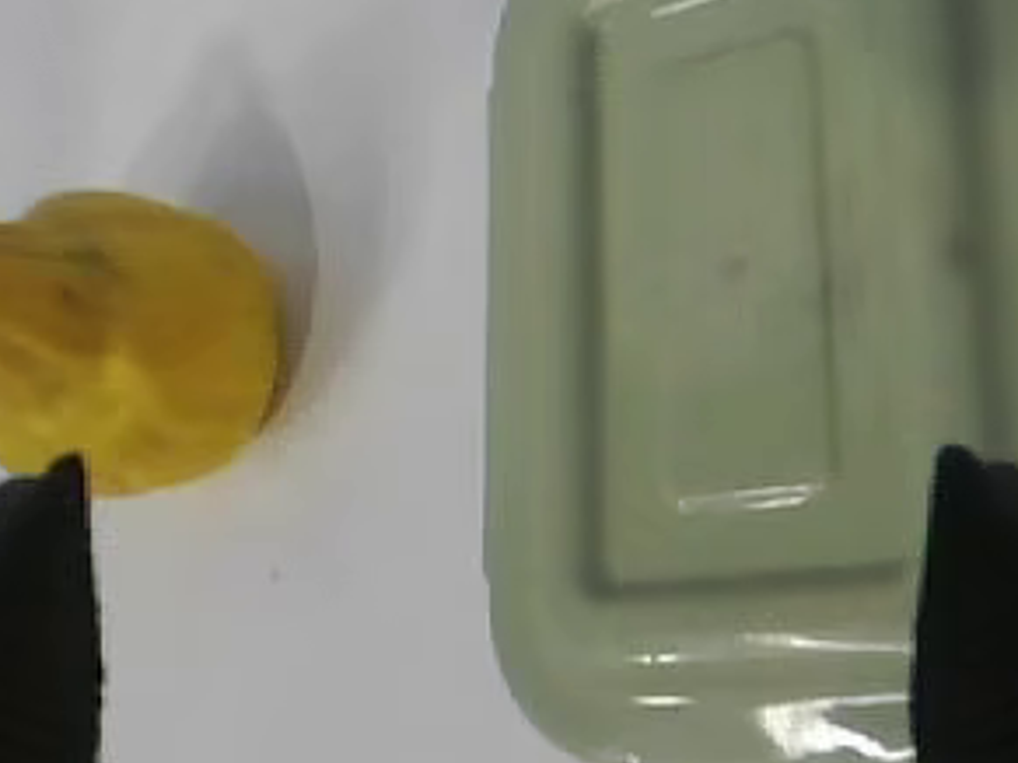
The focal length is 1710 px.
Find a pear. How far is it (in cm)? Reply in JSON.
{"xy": [110, 334], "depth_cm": 35.4}
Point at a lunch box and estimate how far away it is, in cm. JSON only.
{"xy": [830, 278], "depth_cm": 25.1}
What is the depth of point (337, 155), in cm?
40.4
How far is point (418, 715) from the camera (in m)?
0.350
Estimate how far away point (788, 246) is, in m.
0.257
